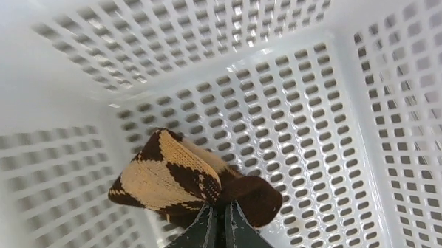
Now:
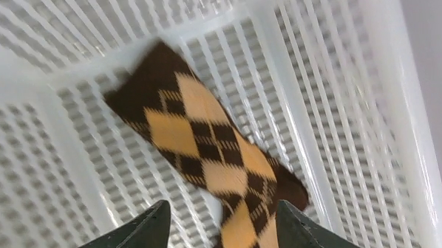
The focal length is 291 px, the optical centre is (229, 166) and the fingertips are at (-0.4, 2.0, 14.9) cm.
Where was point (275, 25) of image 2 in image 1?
[352, 50]
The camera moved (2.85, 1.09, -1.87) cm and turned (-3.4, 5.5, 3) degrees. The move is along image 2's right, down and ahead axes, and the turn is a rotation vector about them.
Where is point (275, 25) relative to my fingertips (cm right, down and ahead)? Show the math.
Match in image 1: (352, 50)
Lens distortion: small
With the camera's turn undone = (352, 50) rotated by (3.4, -5.5, -3) degrees = (316, 28)
Shift in x = 316 - 275 = 41 px
Pixels from centre = 316 - 229 = 87 px
Depth = (focal length · move right - pixels from centre · move ahead) / shift = (291 · 2.85 - 87 · (-1.87)) / 41 = (829.35 - (-162.69)) / 41 = 992.04 / 41 = 24.2 cm
Right of the camera ≈ 3.8 cm
Down from the camera ≈ -11.9 cm
Offset = (right, down, depth) - fingertips = (3.8, -11.9, 24.2) - (-0.4, 2.0, 14.9) = (4.2, -13.9, 9.3) cm
If I closed now, would that point be between the fingertips? no
